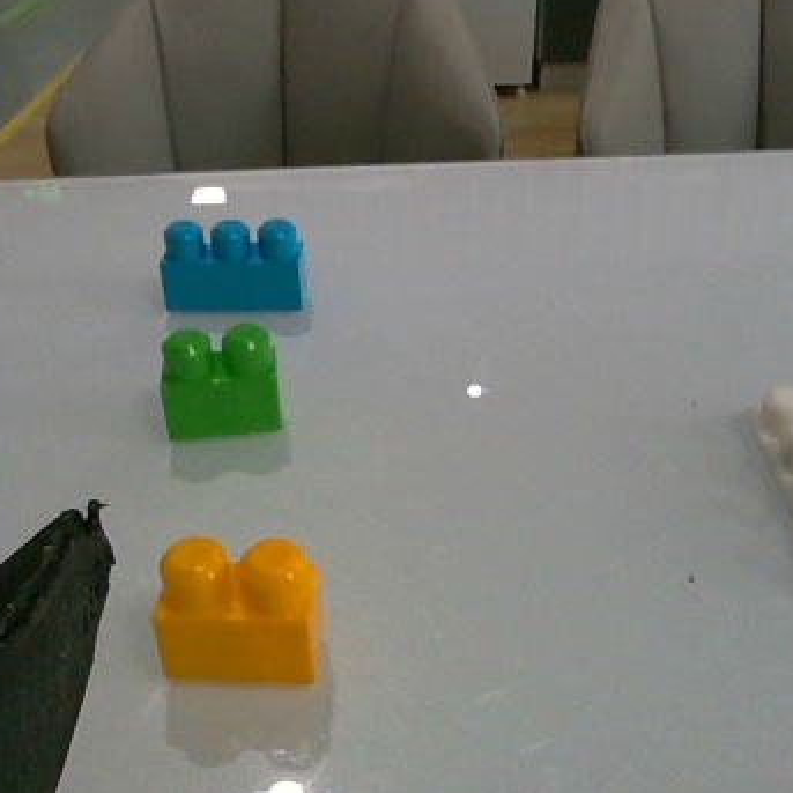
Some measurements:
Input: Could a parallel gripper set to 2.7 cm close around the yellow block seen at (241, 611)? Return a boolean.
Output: False
